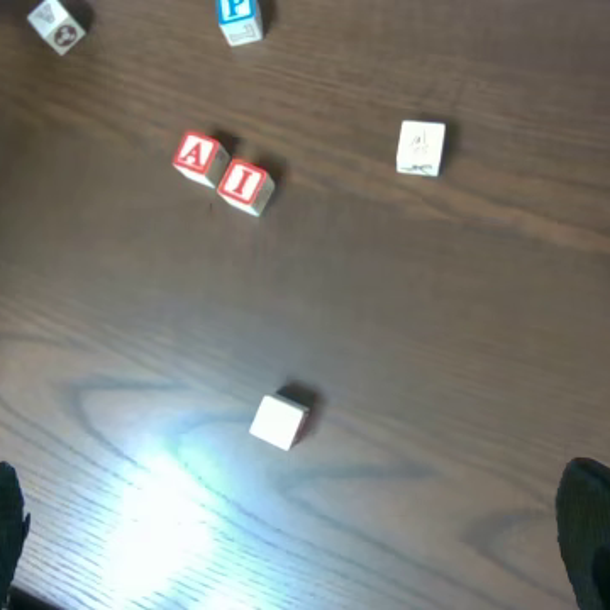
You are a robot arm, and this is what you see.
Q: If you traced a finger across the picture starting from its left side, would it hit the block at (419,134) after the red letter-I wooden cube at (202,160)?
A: Yes
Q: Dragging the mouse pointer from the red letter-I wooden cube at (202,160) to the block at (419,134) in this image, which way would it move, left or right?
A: Right
